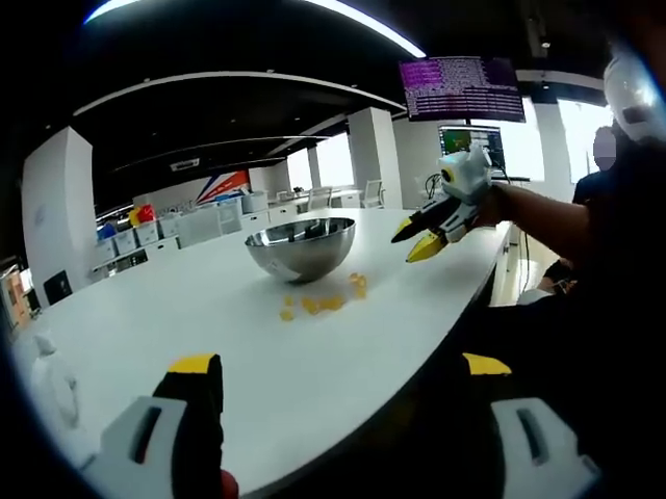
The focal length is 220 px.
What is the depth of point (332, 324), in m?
0.258
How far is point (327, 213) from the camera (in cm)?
126.3
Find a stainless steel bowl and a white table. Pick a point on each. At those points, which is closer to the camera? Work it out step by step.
Stainless steel bowl: pixel (301, 247), depth ≈ 30.5 cm
White table: pixel (260, 352), depth ≈ 21.6 cm
Depths: 21.6 < 30.5
Closer to the camera: white table
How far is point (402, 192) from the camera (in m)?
5.119
